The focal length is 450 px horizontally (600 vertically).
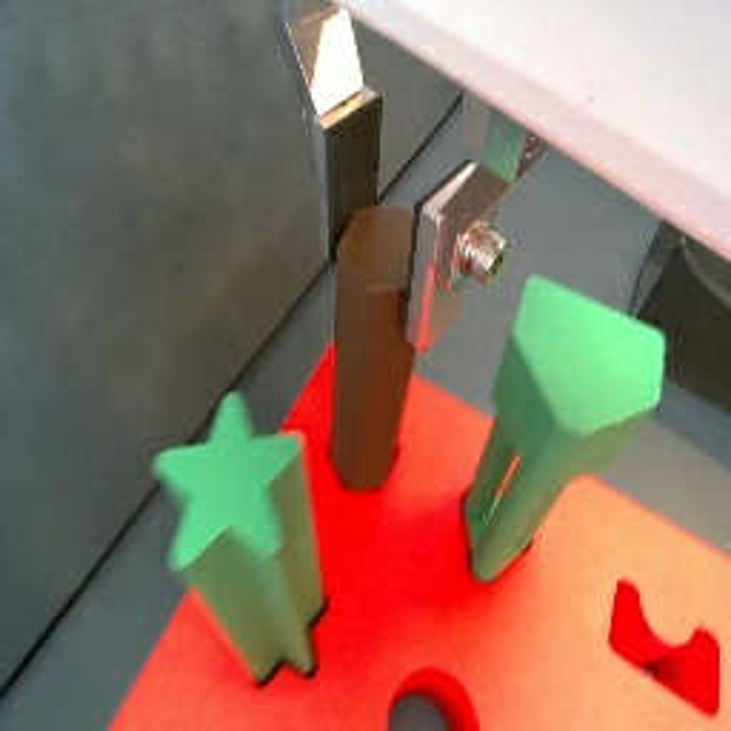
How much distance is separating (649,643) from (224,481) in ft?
0.625

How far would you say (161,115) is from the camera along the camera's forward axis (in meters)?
0.268

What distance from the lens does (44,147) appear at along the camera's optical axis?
0.230 meters

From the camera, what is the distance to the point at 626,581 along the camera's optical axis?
195mm

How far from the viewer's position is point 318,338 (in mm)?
320

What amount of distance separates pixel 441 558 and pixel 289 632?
84mm

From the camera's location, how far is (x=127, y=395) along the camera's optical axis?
9.86 inches

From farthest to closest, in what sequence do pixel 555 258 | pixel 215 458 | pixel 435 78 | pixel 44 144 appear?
1. pixel 435 78
2. pixel 555 258
3. pixel 44 144
4. pixel 215 458

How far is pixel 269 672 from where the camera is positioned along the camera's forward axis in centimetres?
16.9

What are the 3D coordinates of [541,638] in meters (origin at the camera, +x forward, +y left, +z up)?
(0.183, -0.076, -0.084)

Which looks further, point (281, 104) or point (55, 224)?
point (281, 104)

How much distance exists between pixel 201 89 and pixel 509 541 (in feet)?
0.880

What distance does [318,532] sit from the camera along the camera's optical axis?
0.203 metres

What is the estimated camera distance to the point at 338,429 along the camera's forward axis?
20.1 centimetres

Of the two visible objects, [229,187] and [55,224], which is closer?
[55,224]

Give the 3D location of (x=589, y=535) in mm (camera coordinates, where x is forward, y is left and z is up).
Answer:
(203, -107, -57)

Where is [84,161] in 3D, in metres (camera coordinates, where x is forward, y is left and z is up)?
(0.241, 0.149, 0.085)

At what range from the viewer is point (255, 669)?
0.521 ft

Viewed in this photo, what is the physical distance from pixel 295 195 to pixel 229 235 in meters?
0.059

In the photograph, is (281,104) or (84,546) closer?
(84,546)

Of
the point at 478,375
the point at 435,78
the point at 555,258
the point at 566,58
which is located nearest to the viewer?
the point at 566,58

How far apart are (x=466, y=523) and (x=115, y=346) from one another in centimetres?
19.9

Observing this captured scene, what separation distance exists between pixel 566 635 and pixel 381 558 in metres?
0.080
